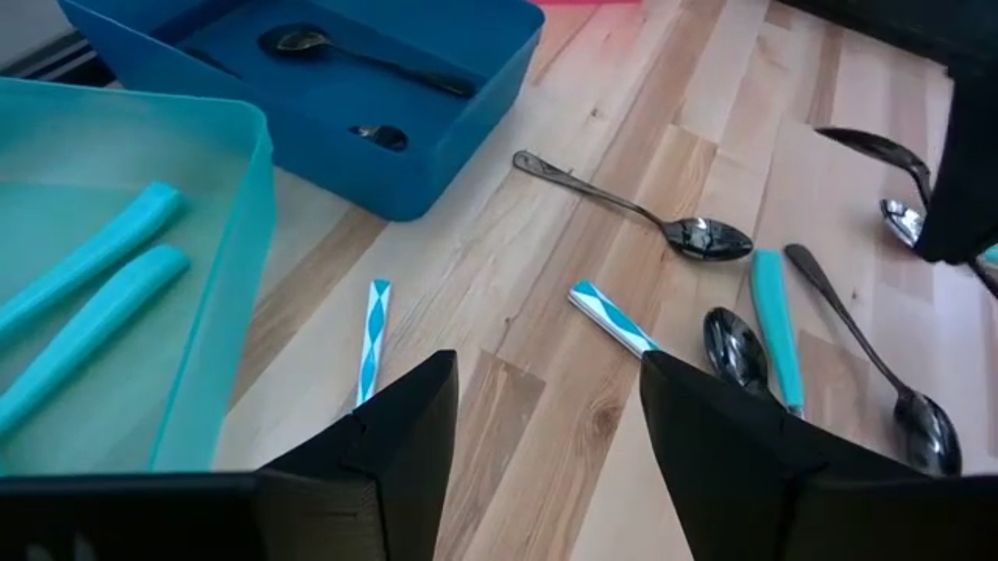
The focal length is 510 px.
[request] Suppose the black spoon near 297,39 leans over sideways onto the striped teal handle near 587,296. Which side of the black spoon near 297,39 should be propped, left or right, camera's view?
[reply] right
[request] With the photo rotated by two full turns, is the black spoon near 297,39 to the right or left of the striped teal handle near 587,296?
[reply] left
